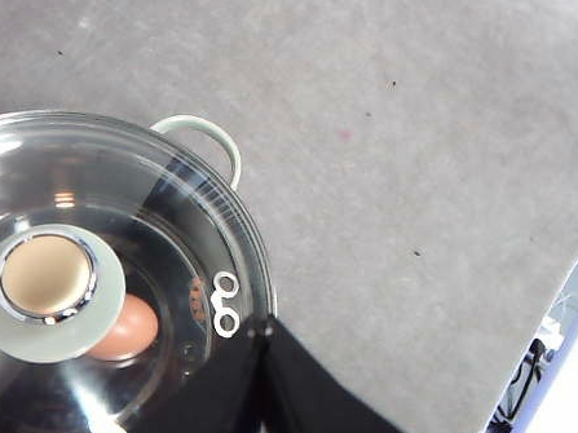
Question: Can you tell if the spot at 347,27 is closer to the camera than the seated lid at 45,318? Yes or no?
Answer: no

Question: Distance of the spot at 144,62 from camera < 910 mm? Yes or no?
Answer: yes

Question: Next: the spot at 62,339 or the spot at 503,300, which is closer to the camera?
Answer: the spot at 62,339

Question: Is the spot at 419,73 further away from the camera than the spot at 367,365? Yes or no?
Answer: yes

